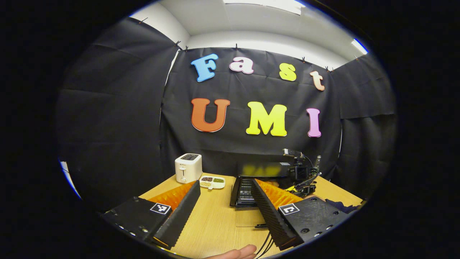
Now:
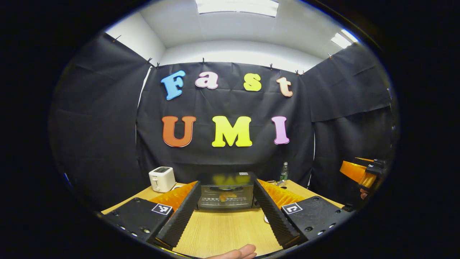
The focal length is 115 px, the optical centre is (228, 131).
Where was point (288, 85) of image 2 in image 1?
[320, 79]
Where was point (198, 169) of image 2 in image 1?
[228, 158]
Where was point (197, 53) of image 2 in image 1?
[226, 41]
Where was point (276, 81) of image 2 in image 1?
[309, 74]
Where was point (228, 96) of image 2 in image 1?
[264, 83]
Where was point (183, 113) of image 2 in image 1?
[216, 96]
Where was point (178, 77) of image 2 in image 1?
[210, 60]
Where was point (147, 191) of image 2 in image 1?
[169, 182]
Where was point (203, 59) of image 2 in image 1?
[236, 45]
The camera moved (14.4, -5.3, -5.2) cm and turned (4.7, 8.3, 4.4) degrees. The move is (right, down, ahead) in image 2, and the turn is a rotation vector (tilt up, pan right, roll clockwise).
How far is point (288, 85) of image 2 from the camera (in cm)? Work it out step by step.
Match in image 1: (320, 79)
Lens distortion: too large to triangulate
Estimated depth ≈ 105.4 cm
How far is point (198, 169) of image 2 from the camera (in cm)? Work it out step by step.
Match in image 1: (228, 158)
Lens distortion: too large to triangulate
Estimated depth ≈ 85.2 cm
